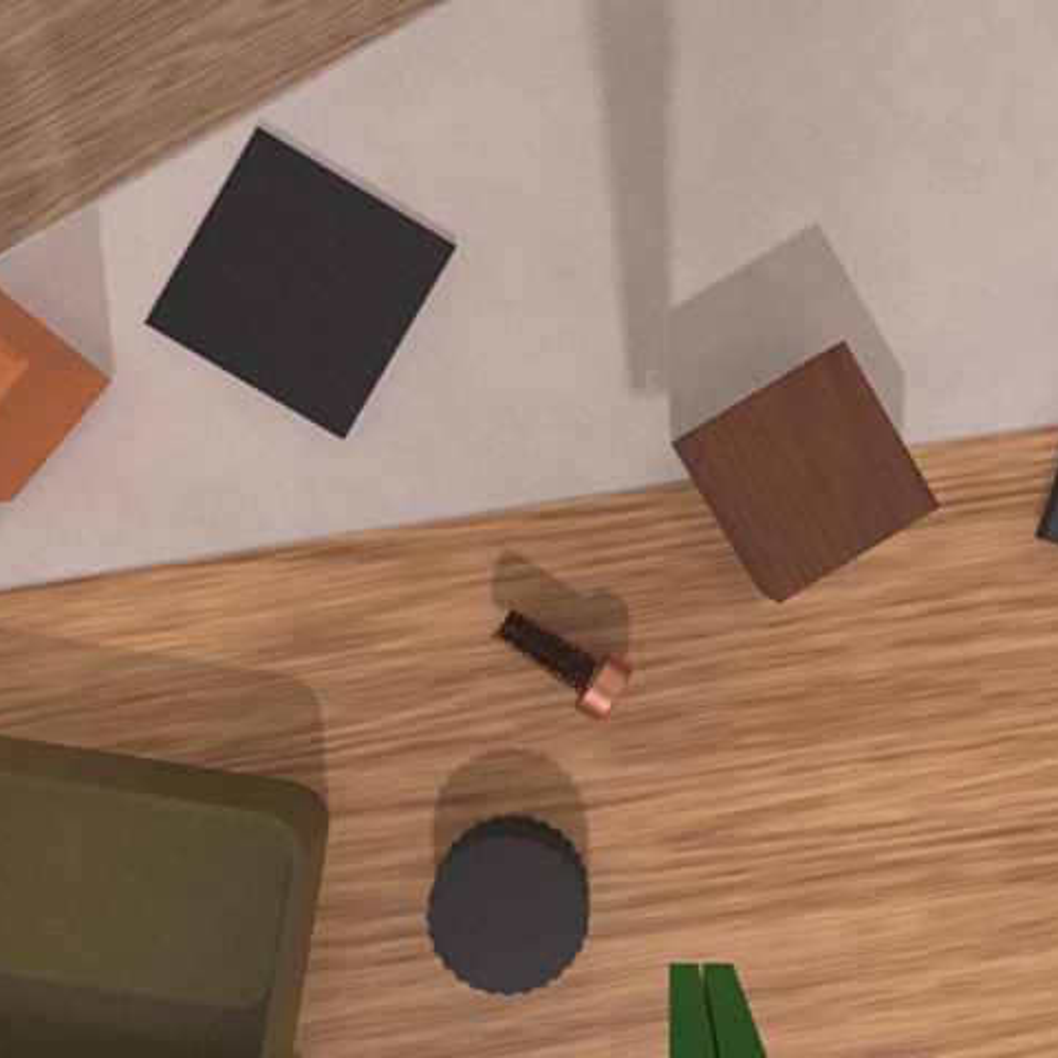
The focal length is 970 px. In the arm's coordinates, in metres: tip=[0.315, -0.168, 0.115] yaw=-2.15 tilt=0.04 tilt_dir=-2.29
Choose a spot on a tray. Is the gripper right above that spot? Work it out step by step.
Tray: at (102, 904)
Spot straight below the gripper: (654, 811)
Error right in the image ≈ -0.128 m
Error up in the image ≈ -0.019 m
Image right, in the arm's axes = (cos(yaw), sin(yaw)) = (cos(-2.15), sin(-2.15)) = (-0.547, -0.837)
Image up, in the arm's axes = (-sin(yaw), cos(yaw)) = (0.837, -0.547)
Move = error right × image right + error up × image up = -0.128 × (-0.547, -0.837) + (-0.019) × (0.837, -0.547) = (0.054, 0.118) m
New position = tip + move = (0.315, -0.168) + (0.054, 0.118) = (0.369, -0.050) m
Distance to move = √(0.054² + 0.118²) = 0.130 m
Lined up (within 0.02 m)? 0.130 ≥ 0.02, so no
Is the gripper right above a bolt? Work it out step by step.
Bolt: at (567, 664)
Spot straight below the gripper: (654, 811)
Error right in the image ≈ -0.020 m
Error up in the image ≈ 0.037 m
Image right, in the arm's axes = (cos(yaw), sin(yaw)) = (cos(-2.15), sin(-2.15)) = (-0.547, -0.837)
Image up, in the arm's axes = (-sin(yaw), cos(yaw)) = (0.837, -0.547)
Move = error right × image right + error up × image up = -0.020 × (-0.547, -0.837) + 0.037 × (0.837, -0.547) = (0.042, -0.003) m
New position = tip + move = (0.315, -0.168) + (0.042, -0.003) = (0.357, -0.171) m
Distance to move = √(0.042² + (-0.003)²) = 0.042 m
Lined up (within 0.02 m)? 0.042 ≥ 0.02, so no
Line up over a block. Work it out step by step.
Block: at (805, 474)
Spot straight below the gripper: (654, 811)
Error right in the image ≈ 0.030 m
Error up in the image ≈ 0.079 m
Image right, in the arm's axes = (cos(yaw), sin(yaw)) = (cos(-2.15), sin(-2.15)) = (-0.547, -0.837)
Image up, in the arm's axes = (-sin(yaw), cos(yaw)) = (0.837, -0.547)
Move = error right × image right + error up × image up = 0.030 × (-0.547, -0.837) + 0.079 × (0.837, -0.547) = (0.050, -0.068) m
New position = tip + move = (0.315, -0.168) + (0.050, -0.068) = (0.365, -0.236) m
Distance to move = √(0.050² + (-0.068)²) = 0.084 m
Lined up to begin with (within 0.02 m)? 0.084 ≥ 0.02, so no
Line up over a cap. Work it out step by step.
Cap: at (510, 904)
Spot straight below the gripper: (654, 811)
Error right in the image ≈ -0.034 m
Error up in the image ≈ -0.016 m
Image right, in the arm's axes = (cos(yaw), sin(yaw)) = (cos(-2.15), sin(-2.15)) = (-0.547, -0.837)
Image up, in the arm's axes = (-sin(yaw), cos(yaw)) = (0.837, -0.547)
Move = error right × image right + error up × image up = -0.034 × (-0.547, -0.837) + (-0.016) × (0.837, -0.547) = (0.005, 0.037) m
New position = tip + move = (0.315, -0.168) + (0.005, 0.037) = (0.320, -0.131) m
Distance to move = √(0.005² + 0.037²) = 0.037 m
Lined up to begin with (within 0.02 m)? 0.037 ≥ 0.02, so no
